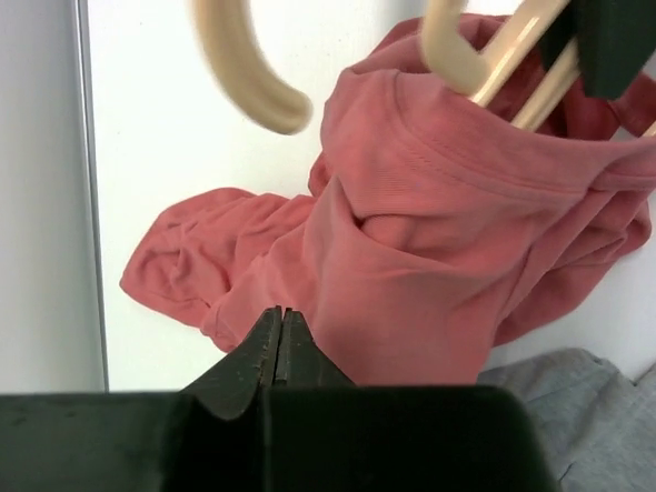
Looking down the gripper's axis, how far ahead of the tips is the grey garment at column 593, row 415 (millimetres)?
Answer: 20
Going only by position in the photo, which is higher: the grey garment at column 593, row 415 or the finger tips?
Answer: the finger tips
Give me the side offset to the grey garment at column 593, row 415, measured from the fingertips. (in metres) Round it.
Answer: 0.19 to the right
